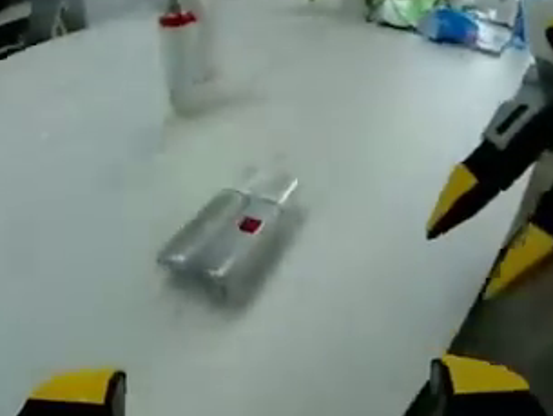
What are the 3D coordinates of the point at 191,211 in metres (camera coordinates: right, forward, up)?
(-0.072, 0.321, -0.003)

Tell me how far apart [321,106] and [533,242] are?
366mm

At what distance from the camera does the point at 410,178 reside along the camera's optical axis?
359mm

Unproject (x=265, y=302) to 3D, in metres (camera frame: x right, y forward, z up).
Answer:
(-0.007, 0.249, -0.062)

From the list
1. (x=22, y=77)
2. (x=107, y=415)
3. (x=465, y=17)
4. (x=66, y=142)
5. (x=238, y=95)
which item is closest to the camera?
(x=107, y=415)

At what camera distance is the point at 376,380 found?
20.4cm

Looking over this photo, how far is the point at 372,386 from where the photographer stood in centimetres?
20.1

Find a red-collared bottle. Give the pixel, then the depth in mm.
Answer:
(180, 53), 412 mm

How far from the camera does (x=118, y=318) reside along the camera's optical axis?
234 millimetres

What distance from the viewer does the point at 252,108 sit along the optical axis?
481mm

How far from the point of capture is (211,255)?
0.241 m

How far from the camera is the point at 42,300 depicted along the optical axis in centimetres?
23.9

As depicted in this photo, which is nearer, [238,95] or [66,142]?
[66,142]

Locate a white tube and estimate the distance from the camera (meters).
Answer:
[205,15], 0.419 meters

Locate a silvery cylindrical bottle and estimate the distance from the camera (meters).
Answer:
(223,235), 0.256 meters

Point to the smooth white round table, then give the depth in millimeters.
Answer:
(51, 282), 253 millimeters

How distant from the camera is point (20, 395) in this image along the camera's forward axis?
0.591 ft

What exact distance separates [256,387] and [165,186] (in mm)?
213

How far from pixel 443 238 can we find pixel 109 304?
25.9cm

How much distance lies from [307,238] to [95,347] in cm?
17.4

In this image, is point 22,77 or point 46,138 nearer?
point 46,138
